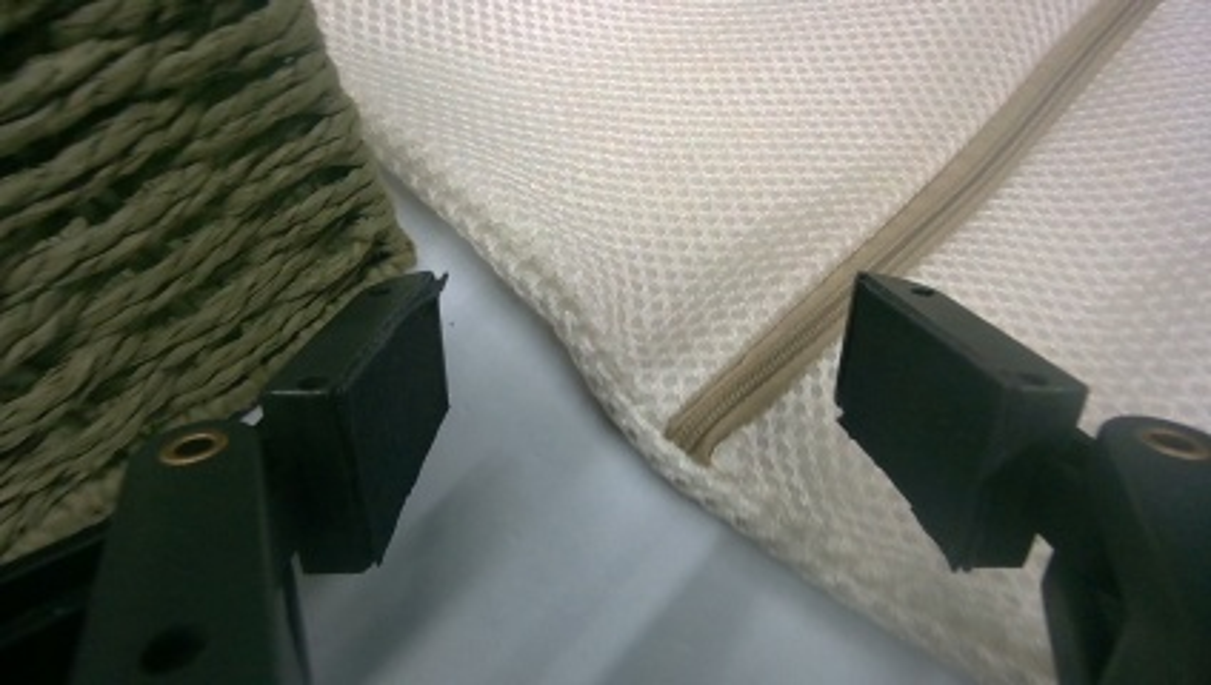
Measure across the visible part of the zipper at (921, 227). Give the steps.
Physical size ≈ 1.1 cm
Edges: (903, 209), (937, 243)
Size in pixels = √((937 − 903)² + (243 − 209)²) = 48 px
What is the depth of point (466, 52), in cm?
16.4
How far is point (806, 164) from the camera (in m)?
0.147
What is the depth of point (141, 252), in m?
0.086
